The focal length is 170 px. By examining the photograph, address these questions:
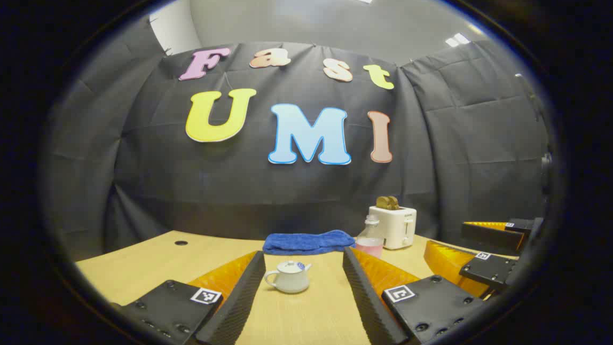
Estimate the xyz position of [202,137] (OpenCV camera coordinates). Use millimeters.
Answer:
(-480, -190, 673)

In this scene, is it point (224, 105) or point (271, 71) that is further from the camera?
point (271, 71)

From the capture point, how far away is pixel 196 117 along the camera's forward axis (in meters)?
0.678

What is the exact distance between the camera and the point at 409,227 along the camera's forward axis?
1.752 ft

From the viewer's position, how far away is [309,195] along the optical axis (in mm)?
755

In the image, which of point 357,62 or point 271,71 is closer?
point 271,71

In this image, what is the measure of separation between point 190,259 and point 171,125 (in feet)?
2.448

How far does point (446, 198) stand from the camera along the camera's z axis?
2.300 feet

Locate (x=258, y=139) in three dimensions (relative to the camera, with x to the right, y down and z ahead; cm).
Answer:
(-21.8, -17.5, 74.7)

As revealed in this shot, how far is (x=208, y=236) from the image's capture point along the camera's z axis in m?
0.649

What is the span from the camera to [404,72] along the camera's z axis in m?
1.000

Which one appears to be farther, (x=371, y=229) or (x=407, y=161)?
(x=407, y=161)

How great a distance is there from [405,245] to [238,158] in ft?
2.682

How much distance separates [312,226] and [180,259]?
0.576 meters

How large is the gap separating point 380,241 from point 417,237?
1.702ft

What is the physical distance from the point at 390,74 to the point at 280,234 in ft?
4.619

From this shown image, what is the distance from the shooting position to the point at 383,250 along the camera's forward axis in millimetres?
543

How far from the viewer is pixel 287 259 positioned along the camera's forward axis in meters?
0.512

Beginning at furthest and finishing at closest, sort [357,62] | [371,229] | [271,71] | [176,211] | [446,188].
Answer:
[357,62], [271,71], [446,188], [176,211], [371,229]

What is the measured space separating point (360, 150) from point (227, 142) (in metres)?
0.651

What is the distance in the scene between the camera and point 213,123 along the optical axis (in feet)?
2.341

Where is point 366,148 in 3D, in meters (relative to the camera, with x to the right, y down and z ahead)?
(0.311, -0.141, 0.838)

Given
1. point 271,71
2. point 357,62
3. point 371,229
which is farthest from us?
point 357,62
